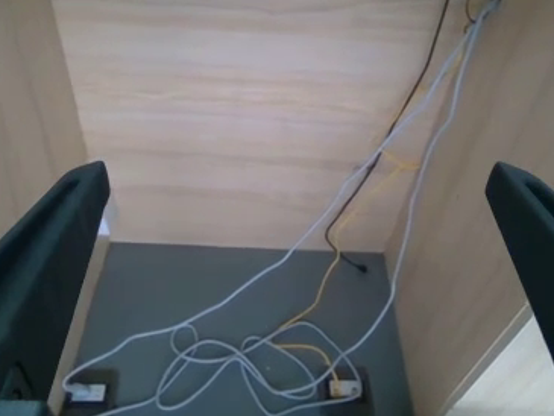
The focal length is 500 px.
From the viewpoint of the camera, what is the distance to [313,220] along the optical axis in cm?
128.8

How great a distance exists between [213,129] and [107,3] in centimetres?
32.0

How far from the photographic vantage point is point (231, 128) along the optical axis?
42.26 inches

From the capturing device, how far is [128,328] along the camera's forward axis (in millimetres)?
1185

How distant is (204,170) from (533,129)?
0.686 meters

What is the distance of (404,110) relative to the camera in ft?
3.387

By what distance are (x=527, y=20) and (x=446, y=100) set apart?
26.5 cm

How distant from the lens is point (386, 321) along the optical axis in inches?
48.82

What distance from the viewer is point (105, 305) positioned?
1.213 m

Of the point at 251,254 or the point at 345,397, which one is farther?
the point at 251,254

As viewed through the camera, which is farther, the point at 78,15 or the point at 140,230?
the point at 140,230

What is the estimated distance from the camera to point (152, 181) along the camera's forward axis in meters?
1.190

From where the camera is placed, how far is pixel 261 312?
4.047 ft

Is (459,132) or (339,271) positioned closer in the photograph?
(459,132)

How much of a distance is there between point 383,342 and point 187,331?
1.495 ft

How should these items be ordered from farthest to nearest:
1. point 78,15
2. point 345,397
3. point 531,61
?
point 345,397, point 78,15, point 531,61

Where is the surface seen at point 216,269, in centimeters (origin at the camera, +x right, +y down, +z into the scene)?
(-15.5, 15.7, 130.3)

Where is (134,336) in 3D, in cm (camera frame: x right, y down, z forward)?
(-32.8, 29.5, 117.5)

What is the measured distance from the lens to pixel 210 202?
48.95 inches

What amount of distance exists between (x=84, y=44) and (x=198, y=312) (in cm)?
64.5

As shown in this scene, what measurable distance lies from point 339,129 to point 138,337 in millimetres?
650

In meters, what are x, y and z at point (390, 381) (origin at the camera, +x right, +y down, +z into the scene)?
(0.252, 0.387, 1.154)

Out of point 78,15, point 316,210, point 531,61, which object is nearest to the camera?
point 531,61
